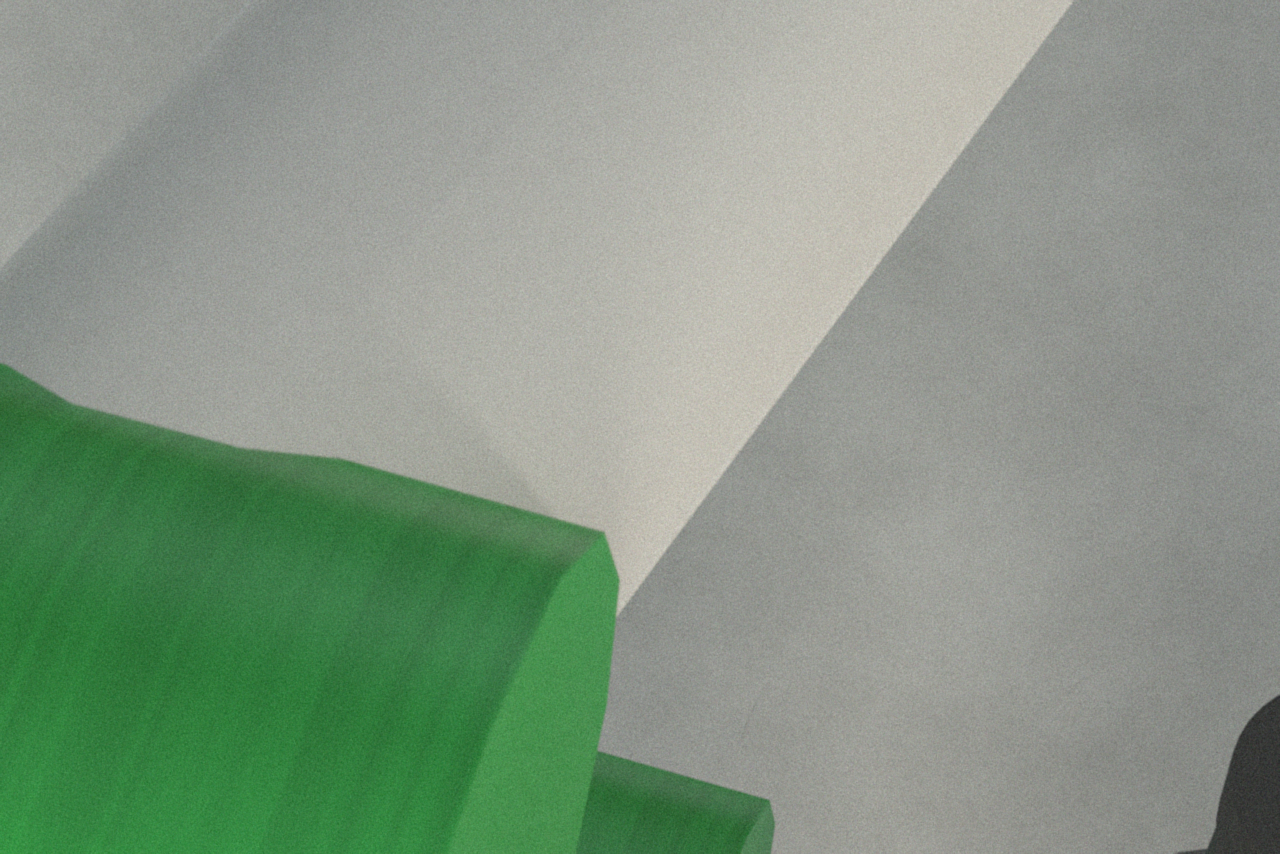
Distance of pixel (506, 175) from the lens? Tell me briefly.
Roughly 524 mm from the viewpoint.
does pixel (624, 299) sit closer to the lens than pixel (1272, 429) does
Yes.
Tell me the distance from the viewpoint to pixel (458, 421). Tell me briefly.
Depth: 508 mm.
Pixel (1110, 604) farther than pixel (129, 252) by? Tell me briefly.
My estimate is 482 mm.
